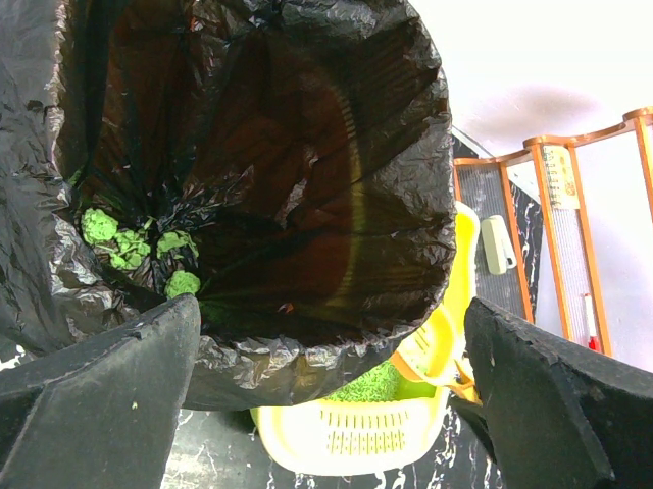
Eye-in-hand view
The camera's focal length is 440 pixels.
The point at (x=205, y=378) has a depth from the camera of 7.6in.
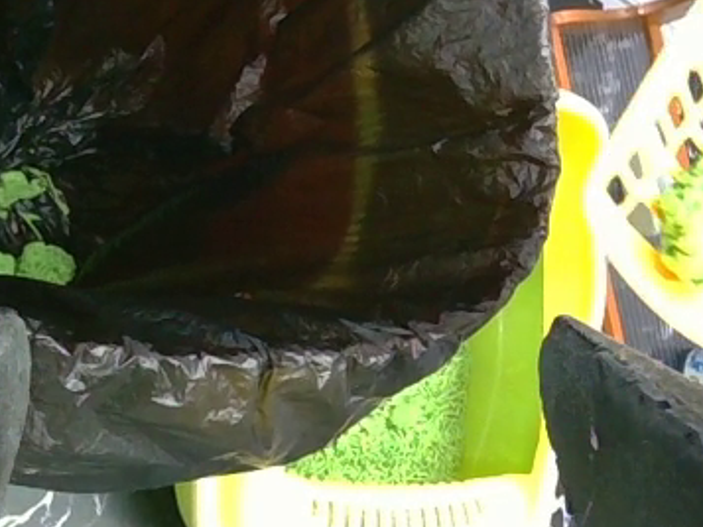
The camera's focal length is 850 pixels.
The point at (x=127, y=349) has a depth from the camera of 7.8in.
